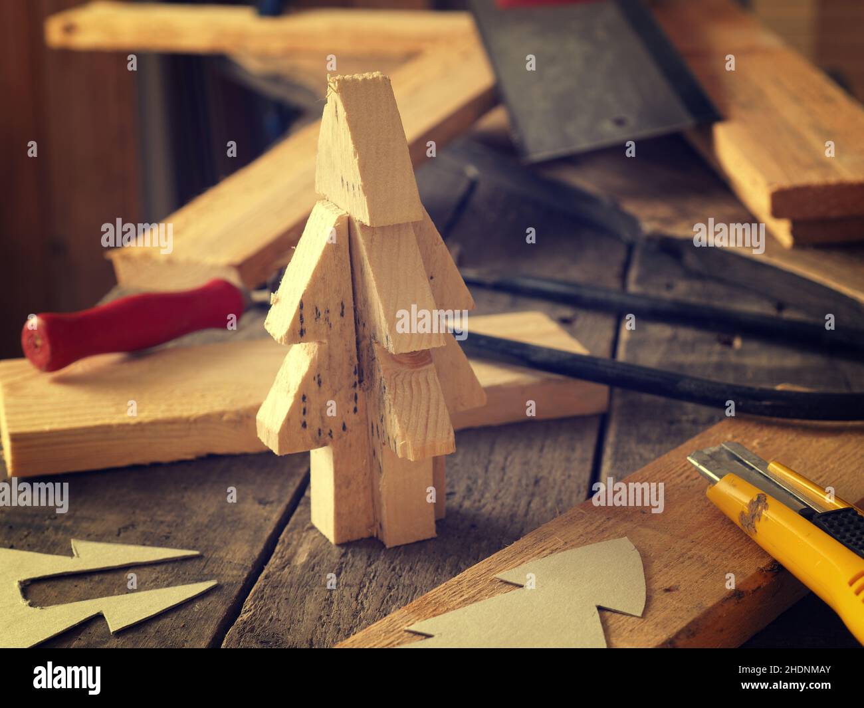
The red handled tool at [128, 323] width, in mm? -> 24 mm
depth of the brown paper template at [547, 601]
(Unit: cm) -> 47.8 cm
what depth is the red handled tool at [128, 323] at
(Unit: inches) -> 24.7 in
